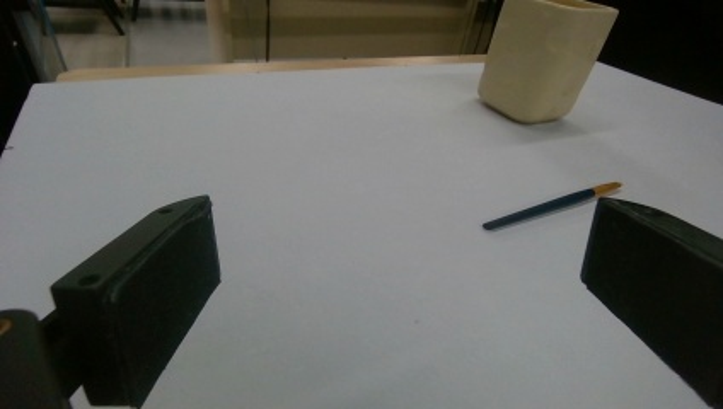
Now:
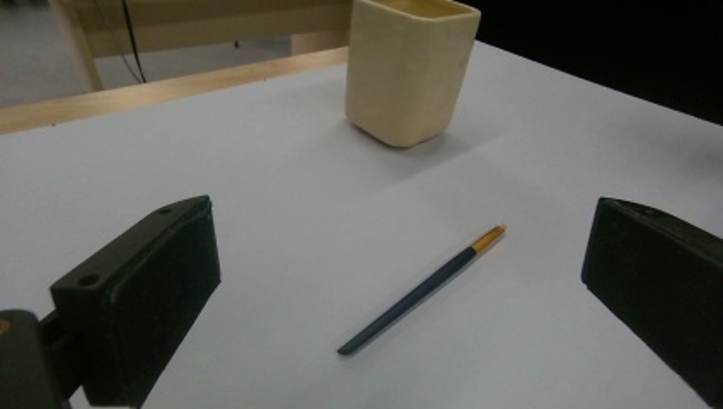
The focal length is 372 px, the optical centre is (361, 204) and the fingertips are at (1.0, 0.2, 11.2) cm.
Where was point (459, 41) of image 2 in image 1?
[596, 32]
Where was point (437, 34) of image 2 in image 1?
[580, 21]
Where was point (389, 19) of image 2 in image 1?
[537, 7]
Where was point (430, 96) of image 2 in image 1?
[561, 78]
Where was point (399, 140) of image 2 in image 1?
[526, 114]
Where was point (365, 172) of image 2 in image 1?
[495, 135]
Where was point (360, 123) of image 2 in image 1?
[491, 100]
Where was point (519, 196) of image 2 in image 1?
[633, 170]
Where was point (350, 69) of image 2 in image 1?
[491, 52]
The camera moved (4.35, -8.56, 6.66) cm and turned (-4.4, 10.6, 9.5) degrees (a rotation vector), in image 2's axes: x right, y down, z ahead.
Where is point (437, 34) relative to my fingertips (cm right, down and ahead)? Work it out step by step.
Same point in image 1: (580, 21)
Lens distortion: small
Corrected for the turn = (580, 21) rotated by (4.4, -10.6, -9.5) degrees = (470, -27)
Shift in y = -27 − 34 = -61 px
Pixels from centre = -27 − 204 = -231 px
Depth = (focal length × move down − pixels from centre × move ahead) ÷ shift = (372 × (-8.56) − (-231) × 6.66) ÷ (-61) = (-3184.32 − (-1538.46)) ÷ (-61) = -1645.86 ÷ (-61) = 27.0 cm
Right of the camera = (x − centre x) × depth ÷ focal length = (437 − 361) × 27.0 ÷ 372 = 5.5 cm
Down from the camera = (y − centre y) × depth ÷ focal length = (34 − 204) × 27.0 ÷ 372 = -12.3 cm
From the fingertips = (right, down, depth) − fingertips = (5.5, -12.3, 27.0) − (1.0, 0.2, 11.2) = (4.5, -12.5, 15.8) cm
Between the fingers? no
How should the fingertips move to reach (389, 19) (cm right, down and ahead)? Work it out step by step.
Same point in image 1: (537, 7)
Lens distortion: small
Corrected for the turn = (537, 7) rotated by (4.4, -10.6, -9.5) degrees = (429, -39)
Shift in y = -39 − 19 = -58 px
Pixels from centre = -39 − 204 = -243 px
Depth = (focal length × move down − pixels from centre × move ahead) ÷ shift = (372 × (-8.56) − (-243) × 6.66) ÷ (-58) = (-3184.32 − (-1618.38)) ÷ (-58) = -1565.94 ÷ (-58) = 27.0 cm
Right of the camera = (x − centre x) × depth ÷ focal length = (389 − 361) × 27.0 ÷ 372 = 2.0 cm
Down from the camera = (y − centre y) × depth ÷ focal length = (19 − 204) × 27.0 ÷ 372 = -13.4 cm
From the fingertips = (right, down, depth) − fingertips = (2.0, -13.4, 27.0) − (1.0, 0.2, 11.2) = (1.0, -13.6, 15.8) cm
Between the fingers? no
